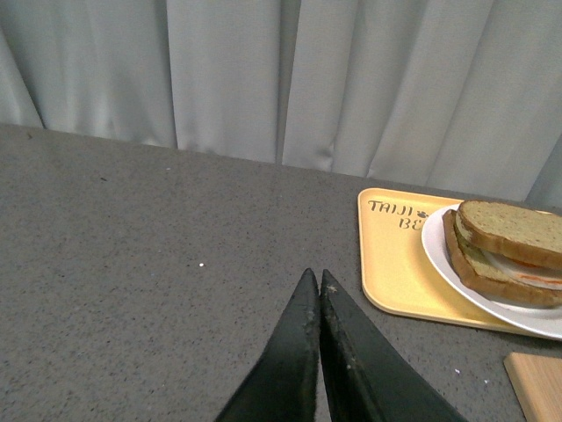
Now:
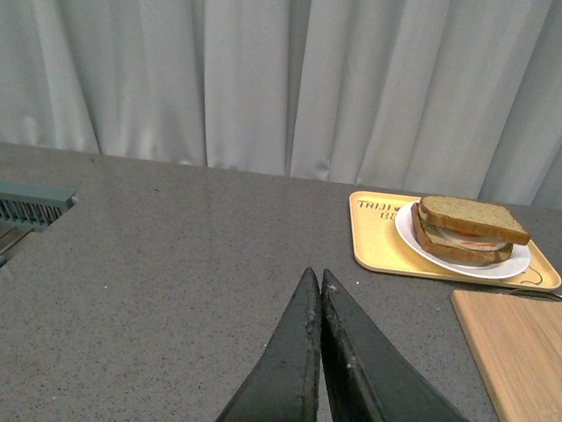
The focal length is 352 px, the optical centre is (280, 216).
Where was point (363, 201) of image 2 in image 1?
[375, 202]
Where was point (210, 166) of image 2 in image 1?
[180, 148]
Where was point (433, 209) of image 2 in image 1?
[480, 225]
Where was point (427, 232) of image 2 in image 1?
[468, 256]
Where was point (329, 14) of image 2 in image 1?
out of view
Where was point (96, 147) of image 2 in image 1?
[37, 119]
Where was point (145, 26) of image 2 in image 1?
out of view
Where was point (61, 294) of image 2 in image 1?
out of view
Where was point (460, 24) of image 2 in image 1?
out of view
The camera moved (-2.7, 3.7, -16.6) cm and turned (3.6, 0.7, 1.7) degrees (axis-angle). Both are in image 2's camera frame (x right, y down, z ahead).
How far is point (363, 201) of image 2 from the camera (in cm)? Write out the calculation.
Match in image 1: (375, 202)
Lens distortion: small
Corrected for the turn = (375, 202) rotated by (-3.6, -0.7, -1.7) degrees = (370, 221)
Disparity in y = 221 - 201 = 20 px
Pixels from centre = 221 - 216 = 5 px
Depth = (focal length × move down - pixels from centre × move ahead) / disparity = (352 × 3.7 - 5 × (-16.6)) / 20 = (1302.4 - (-83)) / 20 = 1385.4 / 20 = 69.3 cm
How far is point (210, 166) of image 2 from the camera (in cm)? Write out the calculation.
Match in image 1: (180, 148)
Lens distortion: small
Corrected for the turn = (180, 148) rotated by (-3.6, -0.7, -1.7) degrees = (175, 174)
Disparity in x = 175 - 210 = -35 px
Pixels from centre = 175 - 280 = -105 px
Depth = (focal length × move right - pixels from centre × move ahead) / disparity = (352 × (-2.7) - (-105) × (-16.6)) / (-35) = (-950.4 - 1743) / (-35) = -2693.4 / (-35) = 77.0 cm
